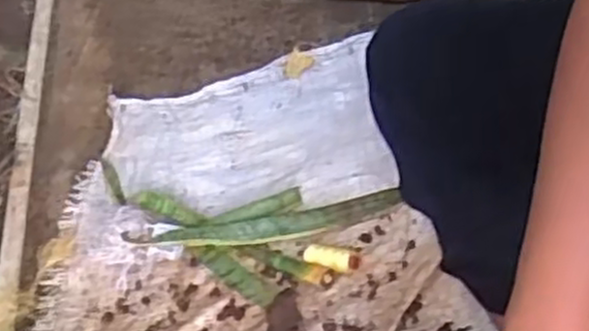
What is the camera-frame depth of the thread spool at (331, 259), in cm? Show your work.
Edges: (302, 254), (360, 262)
Real size across the line of sight ≈ 5.9 cm
Size in pixels = √((360 - 302)² + (262 - 254)²) = 59 px
Focal length ≈ 770 px
Distance = focal length · real size / size in pixels = 770 · 5.9 / 59 = 77.0 cm
